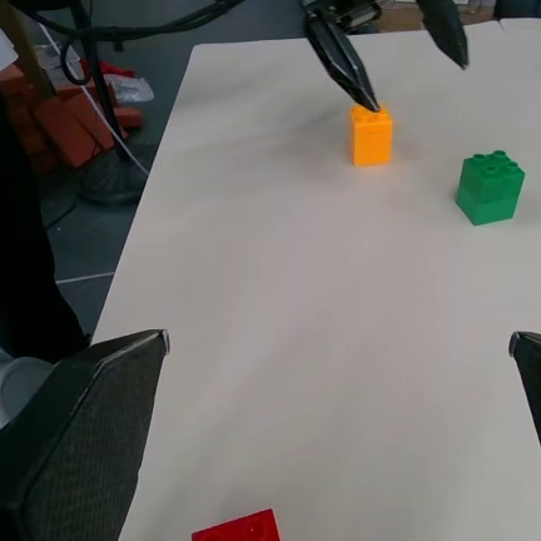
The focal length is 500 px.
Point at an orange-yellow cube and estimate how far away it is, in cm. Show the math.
Pixel: (371, 128)
Opposite edges: (371, 112), (371, 164)
Size in pixels = 164 − 112 = 52 px
True size ≈ 4.1 cm
Depth = focal length × true size ÷ size in pixels = 500 × 4.1 ÷ 52 = 39.4 cm
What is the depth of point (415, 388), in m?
0.251
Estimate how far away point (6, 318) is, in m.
0.869
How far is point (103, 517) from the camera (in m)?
0.070
